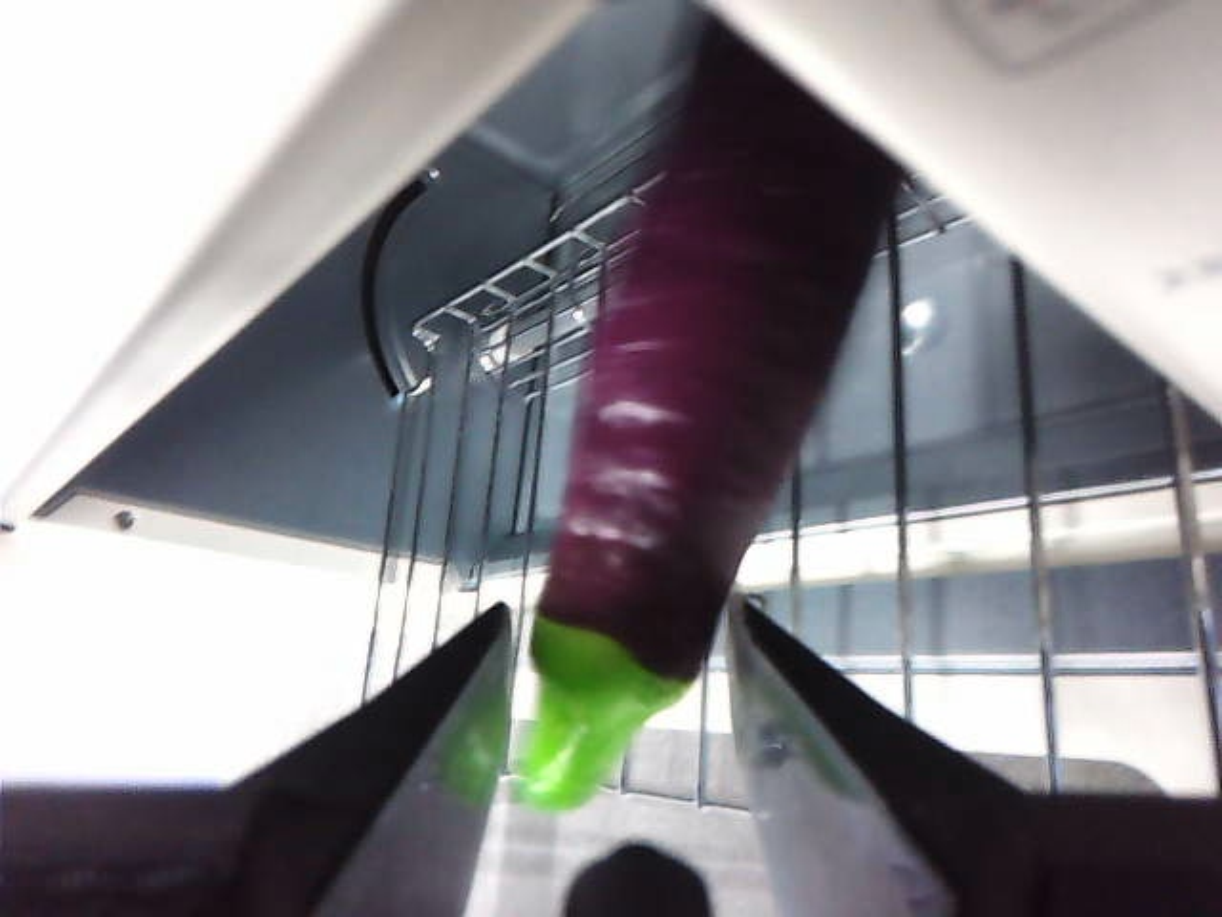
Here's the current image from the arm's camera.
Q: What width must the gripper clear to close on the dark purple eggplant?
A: The dark purple eggplant measures 3.1 centimetres across.
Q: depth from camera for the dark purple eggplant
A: The camera sees the dark purple eggplant at a depth of 11.4 centimetres.
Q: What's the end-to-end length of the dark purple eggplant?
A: The estimated length of the dark purple eggplant is 10.3 centimetres.
